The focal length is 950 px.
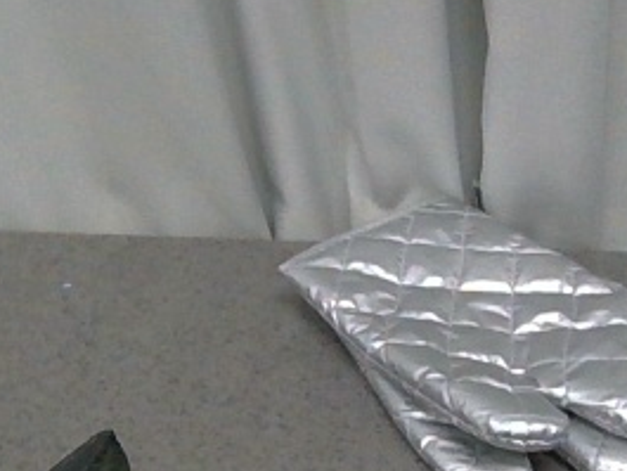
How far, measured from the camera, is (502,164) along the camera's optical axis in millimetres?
640

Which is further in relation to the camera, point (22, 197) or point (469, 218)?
point (22, 197)

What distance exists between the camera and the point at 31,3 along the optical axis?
64.3 cm

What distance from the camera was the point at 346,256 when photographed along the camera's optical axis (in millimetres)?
604

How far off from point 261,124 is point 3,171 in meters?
0.192

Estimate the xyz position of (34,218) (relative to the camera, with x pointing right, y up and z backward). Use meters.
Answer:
(-0.205, 0.012, -0.731)

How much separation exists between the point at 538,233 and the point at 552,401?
20.7cm

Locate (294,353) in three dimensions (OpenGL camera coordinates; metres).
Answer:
(-0.011, -0.073, -0.587)

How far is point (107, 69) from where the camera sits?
0.662 m

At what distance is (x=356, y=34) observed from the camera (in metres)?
0.613

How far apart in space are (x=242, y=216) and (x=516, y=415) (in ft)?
1.013

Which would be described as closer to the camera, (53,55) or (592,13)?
(592,13)

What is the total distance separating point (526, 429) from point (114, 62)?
37.8 cm

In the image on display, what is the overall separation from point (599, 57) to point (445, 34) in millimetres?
101

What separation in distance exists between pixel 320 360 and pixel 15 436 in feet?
0.579

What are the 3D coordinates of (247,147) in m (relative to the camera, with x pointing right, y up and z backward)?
(-0.045, 0.061, -0.682)

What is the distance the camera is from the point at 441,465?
18.90 inches

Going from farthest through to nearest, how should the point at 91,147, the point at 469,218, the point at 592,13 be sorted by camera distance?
the point at 91,147, the point at 469,218, the point at 592,13

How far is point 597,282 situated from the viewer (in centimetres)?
57.0

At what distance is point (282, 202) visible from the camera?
70.3 cm

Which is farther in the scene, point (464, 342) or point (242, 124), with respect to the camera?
point (242, 124)

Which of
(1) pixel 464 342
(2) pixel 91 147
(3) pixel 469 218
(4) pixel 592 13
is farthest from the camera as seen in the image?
(2) pixel 91 147

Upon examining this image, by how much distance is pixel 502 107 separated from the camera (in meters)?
0.616
